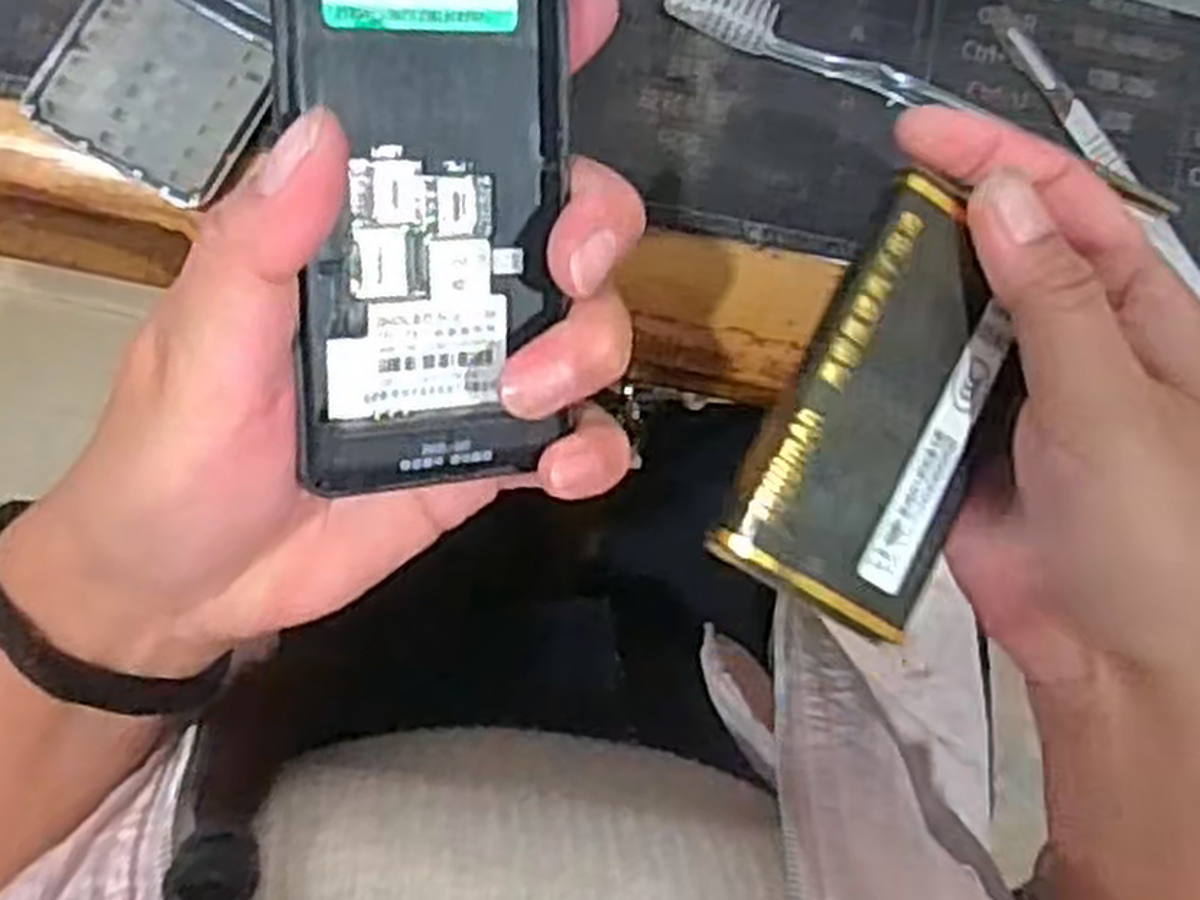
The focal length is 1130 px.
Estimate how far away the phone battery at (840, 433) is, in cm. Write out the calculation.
Edge pixels: (959, 190), (775, 588)
Actual span ≈ 9.8 cm
Span in the image = √((959 − 775)² + (588 − 190)²) = 438 px
Distance = focal length × actual span / span in the image = 1130 × 9.8 / 438 = 25.3 cm
